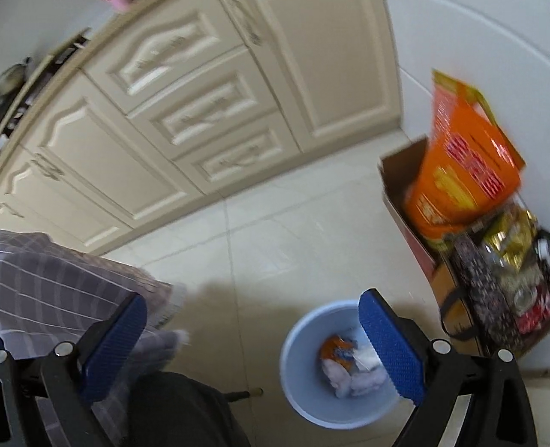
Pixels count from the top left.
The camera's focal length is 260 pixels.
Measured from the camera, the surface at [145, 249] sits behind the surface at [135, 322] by 1024 mm.
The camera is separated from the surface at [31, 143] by 580 mm.
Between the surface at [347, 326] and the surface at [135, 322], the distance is 600 mm.
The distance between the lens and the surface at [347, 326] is 602 mm.
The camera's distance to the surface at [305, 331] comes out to 495 mm.
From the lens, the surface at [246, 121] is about 764 mm away.
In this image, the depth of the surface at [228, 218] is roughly 1018 mm.
